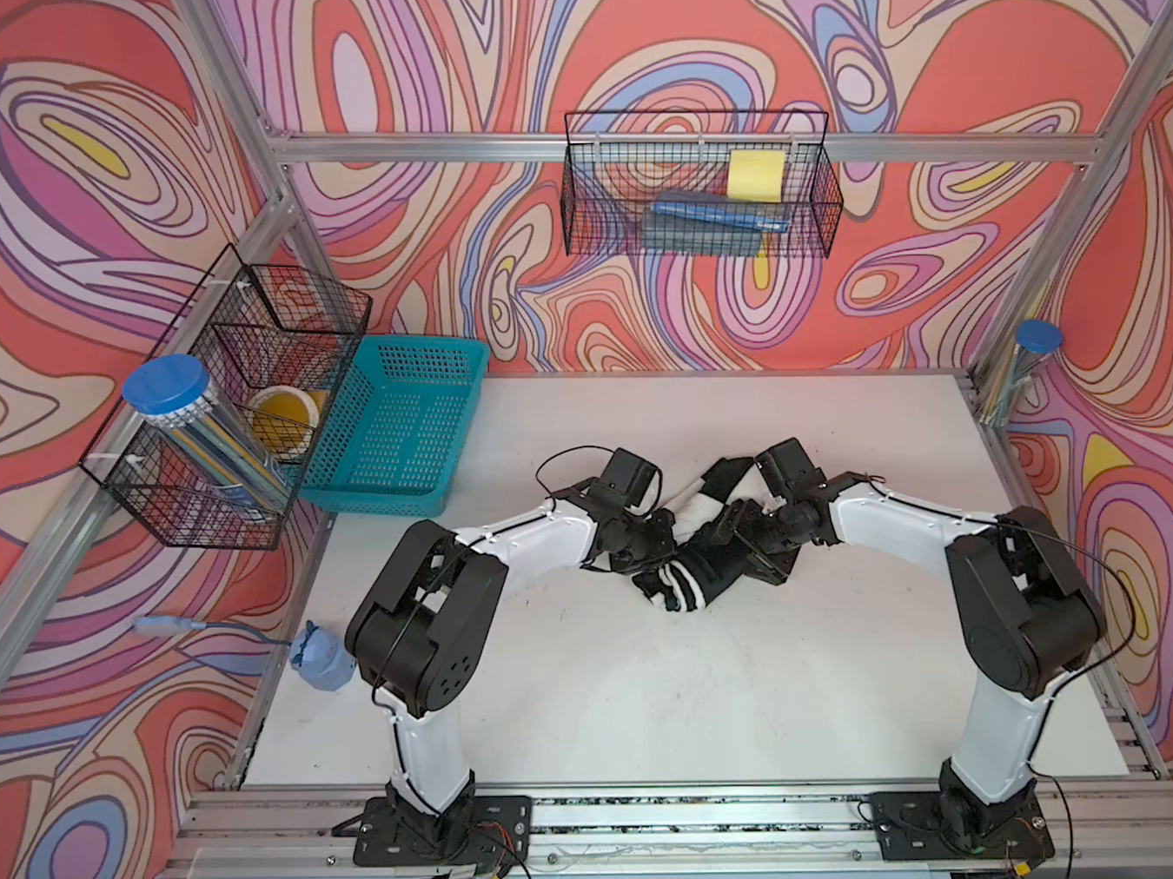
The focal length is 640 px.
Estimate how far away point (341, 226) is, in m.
1.012
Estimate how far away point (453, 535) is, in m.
0.541
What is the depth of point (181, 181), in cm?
76.1
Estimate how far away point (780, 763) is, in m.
0.814
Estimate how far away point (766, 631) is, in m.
0.904
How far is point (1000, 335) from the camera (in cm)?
119.3
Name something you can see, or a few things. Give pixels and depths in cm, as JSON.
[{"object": "blue pen in basket", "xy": [699, 212], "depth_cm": 89.4}, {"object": "aluminium rail front", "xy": [728, 833], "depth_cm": 76.2}, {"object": "blue lid clear jar", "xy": [171, 393], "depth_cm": 57.4}, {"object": "yellow sticky note pad", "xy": [752, 175], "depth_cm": 90.9}, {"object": "yellow white cup", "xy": [284, 419], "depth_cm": 71.5}, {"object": "blue cap tube on frame", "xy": [1036, 341], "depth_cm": 103.7}]
